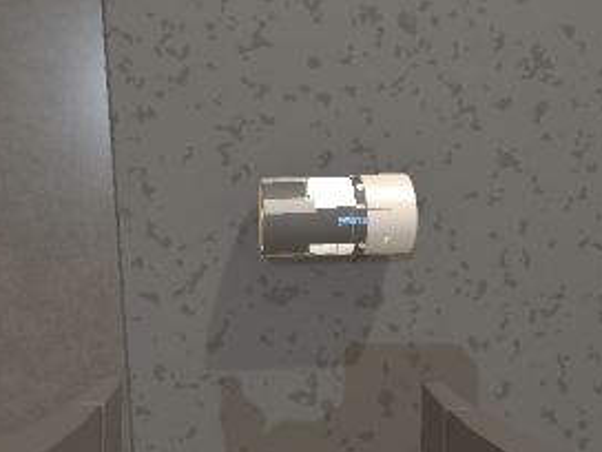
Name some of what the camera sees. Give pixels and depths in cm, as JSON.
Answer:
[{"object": "battery", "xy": [337, 216], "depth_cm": 22.2}]

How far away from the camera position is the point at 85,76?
91.7cm

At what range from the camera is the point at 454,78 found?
0.257 m

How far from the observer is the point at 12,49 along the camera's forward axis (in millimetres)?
899

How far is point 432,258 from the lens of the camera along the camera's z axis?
0.261 metres

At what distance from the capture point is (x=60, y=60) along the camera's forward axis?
0.910 meters
